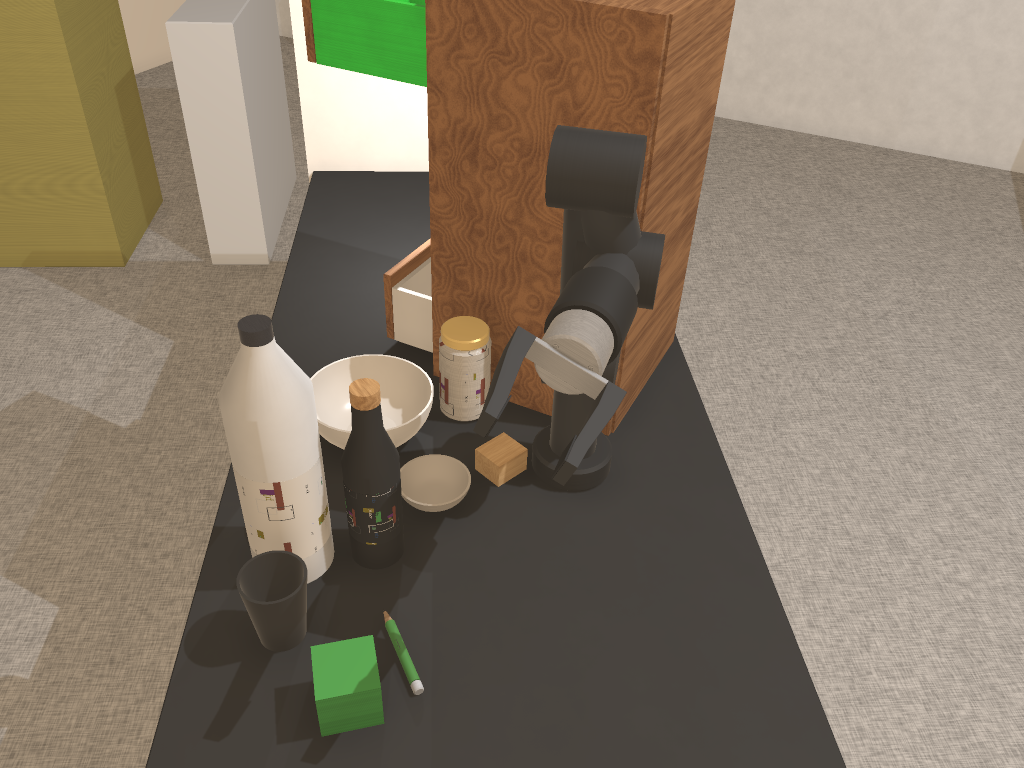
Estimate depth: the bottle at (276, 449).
about 0.810 m
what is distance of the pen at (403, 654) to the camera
about 0.853 m
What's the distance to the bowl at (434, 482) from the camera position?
about 1.058 m
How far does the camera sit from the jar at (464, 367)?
about 1.098 m
